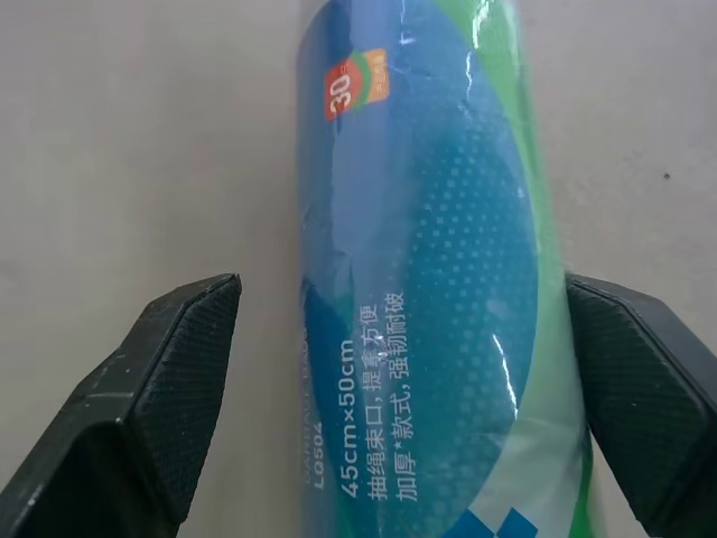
**Judging from the image, how far is the surface at (624,419) from the tube at pixel (431,281)? Measure in centimetres.**
3.8 cm

**Guess how far the tube at pixel (431,281) is from the lens. Measure in centimetres.**
7.3 cm

**Check if the surface at (329,132) is closer to camera than the surface at (689,515). Yes or no?**
No

**What is the depth value of the surface at (520,488)? Measure in centimetres.**
6.8 cm

**Let me know the depth of the surface at (624,419). Measure in centimetres.**
7.0 cm

